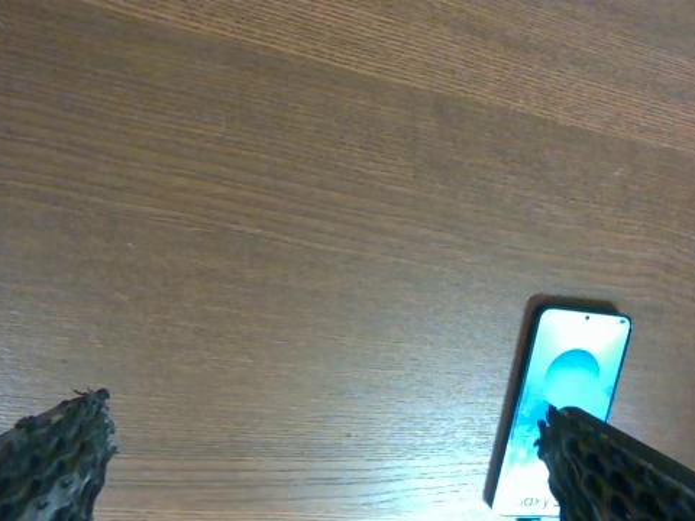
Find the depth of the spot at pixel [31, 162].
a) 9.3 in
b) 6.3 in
a
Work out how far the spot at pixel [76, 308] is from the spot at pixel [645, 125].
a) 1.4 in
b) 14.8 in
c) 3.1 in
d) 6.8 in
b
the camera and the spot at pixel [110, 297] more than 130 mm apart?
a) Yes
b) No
a
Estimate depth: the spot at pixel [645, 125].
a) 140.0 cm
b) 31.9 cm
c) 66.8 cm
b
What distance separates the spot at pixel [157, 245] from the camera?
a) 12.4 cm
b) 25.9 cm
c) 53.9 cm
b
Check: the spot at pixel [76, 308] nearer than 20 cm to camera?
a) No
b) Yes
a
